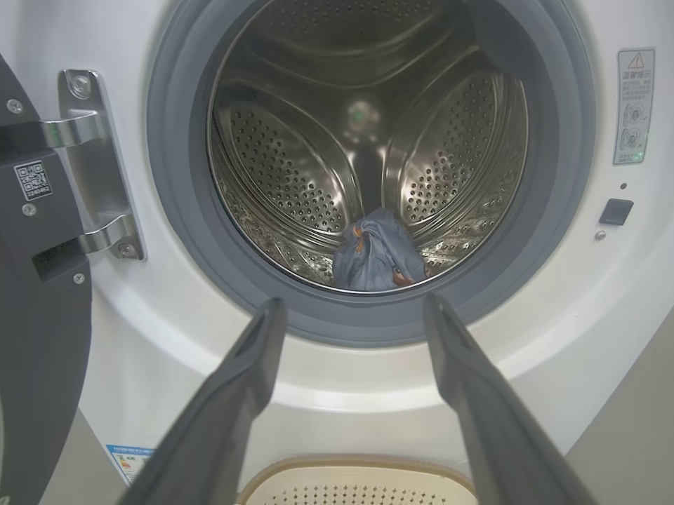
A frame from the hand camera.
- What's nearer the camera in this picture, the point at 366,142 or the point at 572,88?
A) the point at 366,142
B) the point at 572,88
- B)
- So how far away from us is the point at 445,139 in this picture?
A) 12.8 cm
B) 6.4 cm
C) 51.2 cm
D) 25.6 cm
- C)
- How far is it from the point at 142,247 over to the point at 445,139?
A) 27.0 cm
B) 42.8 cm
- B)
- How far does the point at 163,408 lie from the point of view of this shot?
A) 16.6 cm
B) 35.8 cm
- B)
